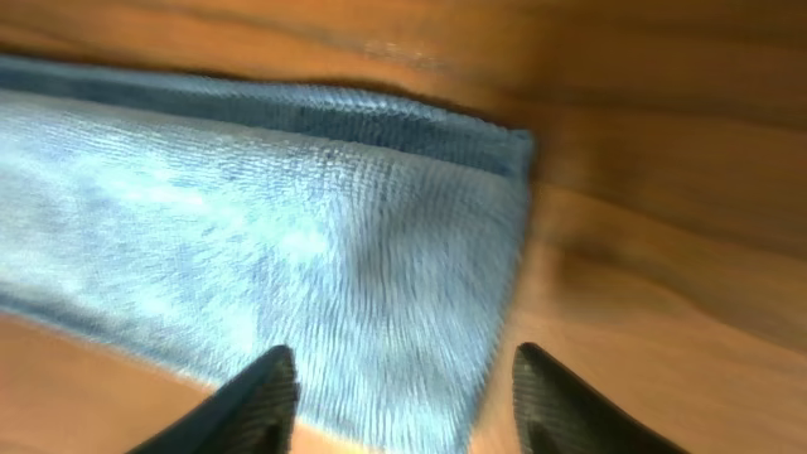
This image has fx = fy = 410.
tcp to the cloth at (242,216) along the approach axis, how far
a. 0.02 m b. 0.05 m
-> b
In the left-right direction, how far is the cloth from the fingers?
a. left 0.05 m b. right 0.05 m
-> a
In the wrist camera's image, what's the vertical gap between the cloth and the gripper's pointing direction?
a. up 0.02 m b. down 0.02 m
-> a
